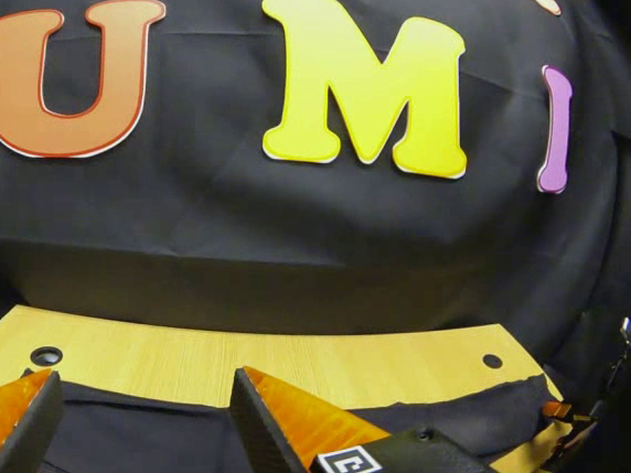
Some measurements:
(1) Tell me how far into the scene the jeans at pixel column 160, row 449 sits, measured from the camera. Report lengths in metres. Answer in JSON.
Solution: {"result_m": 0.299}
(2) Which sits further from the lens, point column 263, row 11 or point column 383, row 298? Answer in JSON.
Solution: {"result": "point column 383, row 298"}
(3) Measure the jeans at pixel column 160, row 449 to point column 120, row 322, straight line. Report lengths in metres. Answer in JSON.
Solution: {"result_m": 0.307}
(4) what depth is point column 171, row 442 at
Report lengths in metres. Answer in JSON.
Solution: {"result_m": 0.315}
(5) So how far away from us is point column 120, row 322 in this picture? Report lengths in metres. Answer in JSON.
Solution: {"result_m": 0.525}
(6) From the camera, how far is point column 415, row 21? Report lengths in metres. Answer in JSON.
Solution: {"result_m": 0.442}
